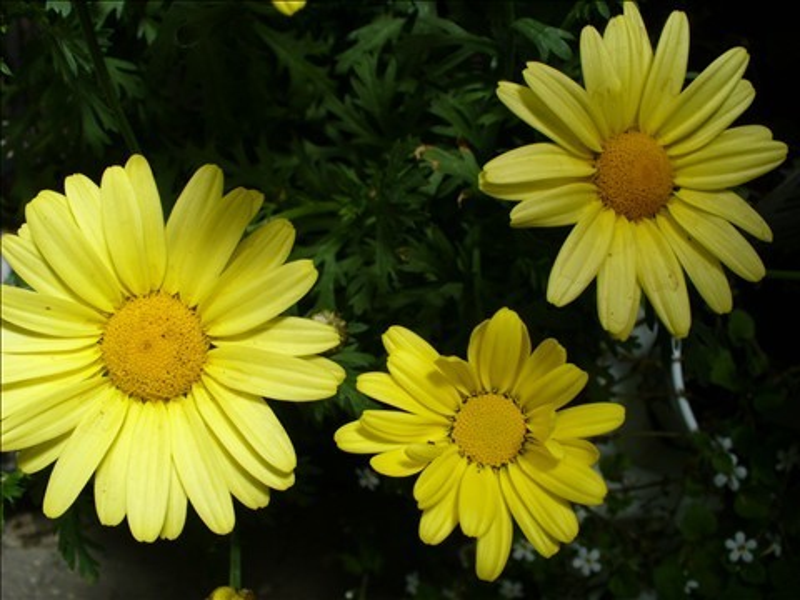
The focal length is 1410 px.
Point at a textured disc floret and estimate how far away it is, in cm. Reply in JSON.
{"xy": [154, 347], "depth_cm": 23.4}
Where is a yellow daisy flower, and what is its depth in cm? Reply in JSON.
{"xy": [485, 439], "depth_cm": 24.2}
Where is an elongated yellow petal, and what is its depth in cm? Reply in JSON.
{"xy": [149, 472], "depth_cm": 23.3}
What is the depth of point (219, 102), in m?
0.30
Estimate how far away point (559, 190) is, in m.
0.23
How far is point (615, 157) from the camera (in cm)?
23.6
